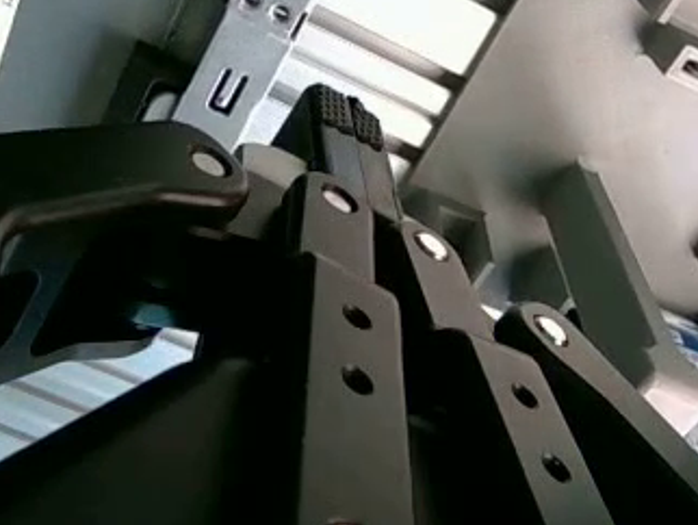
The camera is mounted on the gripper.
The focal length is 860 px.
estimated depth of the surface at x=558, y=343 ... 12 centimeters
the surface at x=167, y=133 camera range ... 11 centimeters
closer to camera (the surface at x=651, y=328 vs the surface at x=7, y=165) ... the surface at x=7, y=165
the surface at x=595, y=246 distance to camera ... 36 centimeters
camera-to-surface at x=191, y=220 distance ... 11 centimeters
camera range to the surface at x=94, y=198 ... 9 centimeters
